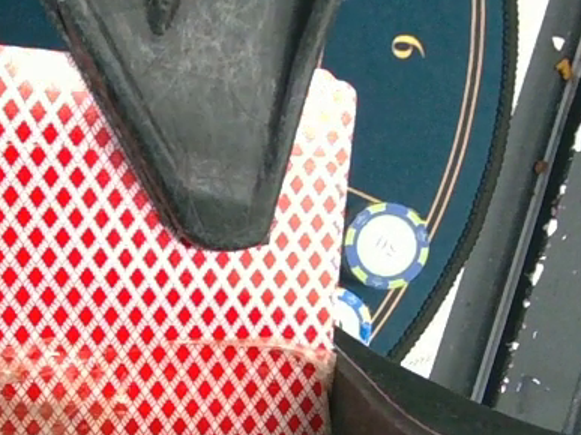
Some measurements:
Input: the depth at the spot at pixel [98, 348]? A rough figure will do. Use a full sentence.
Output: From where the picture was taken, the spot at pixel [98, 348] is about 4 inches away.
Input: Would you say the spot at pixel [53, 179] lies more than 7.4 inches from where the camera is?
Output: No
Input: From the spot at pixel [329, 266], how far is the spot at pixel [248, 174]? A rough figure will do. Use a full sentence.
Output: The real-world distance between the spot at pixel [329, 266] and the spot at pixel [248, 174] is approximately 1 inch.
